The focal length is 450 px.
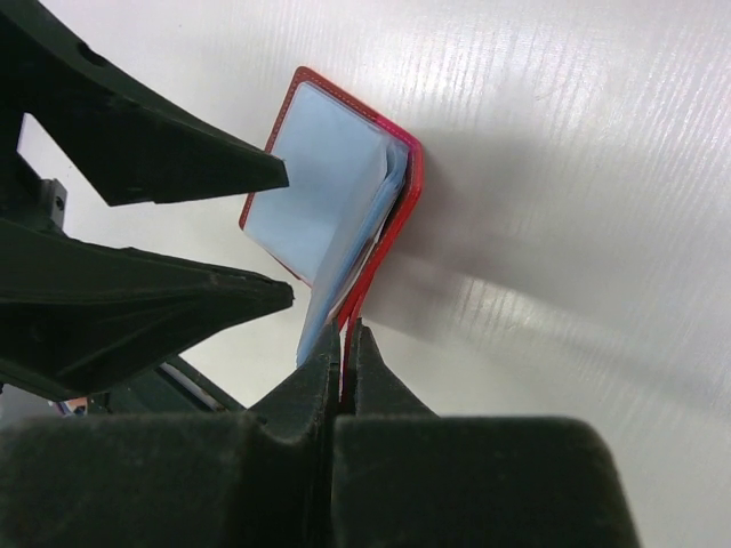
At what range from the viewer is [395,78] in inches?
8.23

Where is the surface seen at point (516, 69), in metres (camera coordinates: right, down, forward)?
(0.059, -0.083, 0.178)

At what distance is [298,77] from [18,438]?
240 millimetres

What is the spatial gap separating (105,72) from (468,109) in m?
0.138

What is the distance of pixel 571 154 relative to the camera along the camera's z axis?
0.172 meters

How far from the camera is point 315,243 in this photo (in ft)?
0.790

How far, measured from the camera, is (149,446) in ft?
0.108

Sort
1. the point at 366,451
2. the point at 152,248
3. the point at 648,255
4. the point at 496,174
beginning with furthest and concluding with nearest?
the point at 152,248, the point at 496,174, the point at 648,255, the point at 366,451

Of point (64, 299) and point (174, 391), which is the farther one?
point (174, 391)

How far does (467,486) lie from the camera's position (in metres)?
0.031

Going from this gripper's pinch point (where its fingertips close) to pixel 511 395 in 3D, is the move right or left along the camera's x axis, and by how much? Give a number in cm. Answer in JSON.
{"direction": "right", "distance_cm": 7.1}

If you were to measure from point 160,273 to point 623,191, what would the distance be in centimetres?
16.2

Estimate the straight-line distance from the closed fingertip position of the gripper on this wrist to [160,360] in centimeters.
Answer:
7.2

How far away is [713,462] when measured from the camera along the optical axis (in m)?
0.162

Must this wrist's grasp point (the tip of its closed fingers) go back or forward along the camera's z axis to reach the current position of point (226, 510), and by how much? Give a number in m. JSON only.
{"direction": "back", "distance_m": 0.116}

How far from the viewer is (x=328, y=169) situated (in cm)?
22.9

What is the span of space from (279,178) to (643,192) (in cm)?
14.4

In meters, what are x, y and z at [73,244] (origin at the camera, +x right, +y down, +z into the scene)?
(-0.077, -0.008, 0.116)

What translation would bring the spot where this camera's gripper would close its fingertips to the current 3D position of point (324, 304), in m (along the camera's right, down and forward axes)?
(-0.011, -0.009, 0.028)

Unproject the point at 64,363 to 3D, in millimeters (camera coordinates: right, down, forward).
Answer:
(-94, 27, 137)

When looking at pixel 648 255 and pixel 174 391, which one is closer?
pixel 648 255

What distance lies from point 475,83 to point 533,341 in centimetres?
11.3

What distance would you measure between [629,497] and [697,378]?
0.192 feet

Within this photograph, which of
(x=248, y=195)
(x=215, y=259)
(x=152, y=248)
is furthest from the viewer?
(x=152, y=248)

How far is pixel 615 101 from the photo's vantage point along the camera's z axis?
16.0 centimetres

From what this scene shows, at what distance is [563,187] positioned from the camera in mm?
175

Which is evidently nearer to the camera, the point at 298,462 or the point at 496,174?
the point at 298,462
